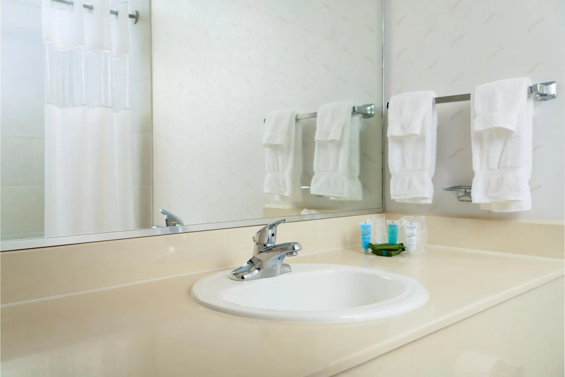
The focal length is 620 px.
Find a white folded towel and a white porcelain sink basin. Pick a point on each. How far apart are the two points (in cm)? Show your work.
White folded towel: pixel (502, 145), depth ≈ 160.3 cm
White porcelain sink basin: pixel (314, 294), depth ≈ 147.7 cm
Offset in the image plane ≈ 61.4 cm
Depth offset = 160.3 − 147.7 = 12.6 cm
Total distance = √(offset in the image plane² + depth offset²) = √(61.4² + 12.6²) = 62.7 cm
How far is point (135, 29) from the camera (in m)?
1.345
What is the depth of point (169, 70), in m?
1.395
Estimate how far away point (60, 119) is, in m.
1.258
